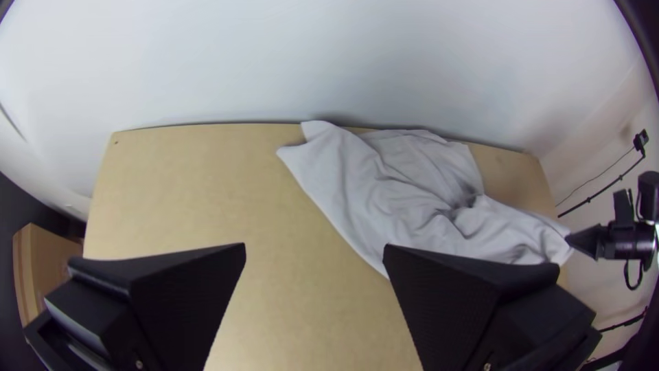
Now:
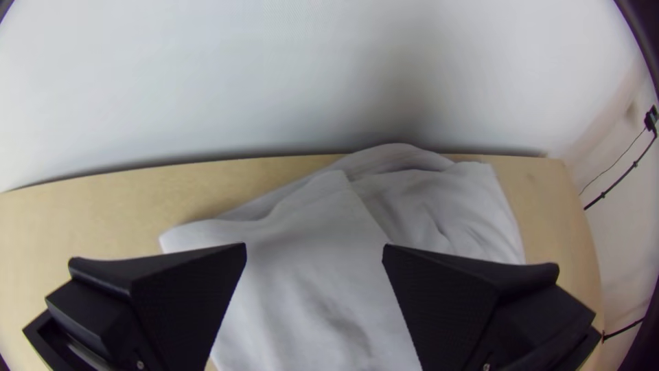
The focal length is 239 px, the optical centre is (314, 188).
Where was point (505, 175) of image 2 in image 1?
[480, 157]
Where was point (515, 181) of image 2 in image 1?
[486, 162]
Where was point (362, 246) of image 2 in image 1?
[408, 171]
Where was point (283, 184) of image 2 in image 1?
[377, 142]
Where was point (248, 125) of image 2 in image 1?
[360, 114]
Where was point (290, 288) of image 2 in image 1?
[383, 181]
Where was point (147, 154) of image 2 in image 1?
[303, 118]
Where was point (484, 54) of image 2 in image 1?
[470, 94]
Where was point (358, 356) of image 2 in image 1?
[408, 213]
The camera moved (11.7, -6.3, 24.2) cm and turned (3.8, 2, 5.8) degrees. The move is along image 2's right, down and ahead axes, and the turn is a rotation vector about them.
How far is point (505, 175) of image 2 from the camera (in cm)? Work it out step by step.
Match in image 1: (480, 157)
Lens distortion: too large to triangulate
Estimated depth ≈ 24.1 cm
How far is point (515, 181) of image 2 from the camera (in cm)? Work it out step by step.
Match in image 1: (486, 162)
Lens distortion: too large to triangulate
Estimated depth ≈ 24.0 cm
